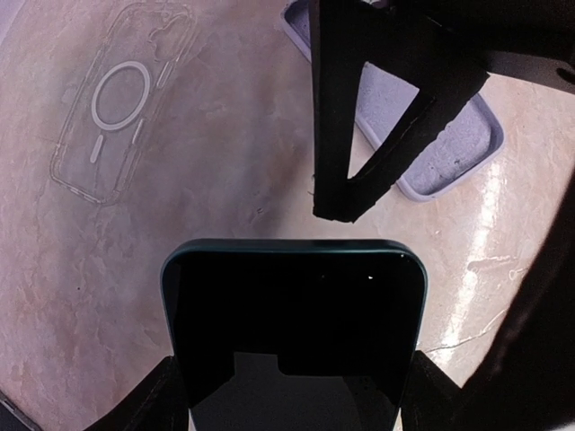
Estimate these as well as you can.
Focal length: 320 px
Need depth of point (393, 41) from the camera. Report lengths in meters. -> roughly 0.081 m
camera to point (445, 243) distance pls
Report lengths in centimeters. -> roughly 16.2 cm
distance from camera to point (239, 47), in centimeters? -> roughly 18.5 cm
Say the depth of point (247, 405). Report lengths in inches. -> roughly 3.5 in
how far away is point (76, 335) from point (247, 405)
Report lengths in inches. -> roughly 6.9 in
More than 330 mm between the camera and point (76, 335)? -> nope
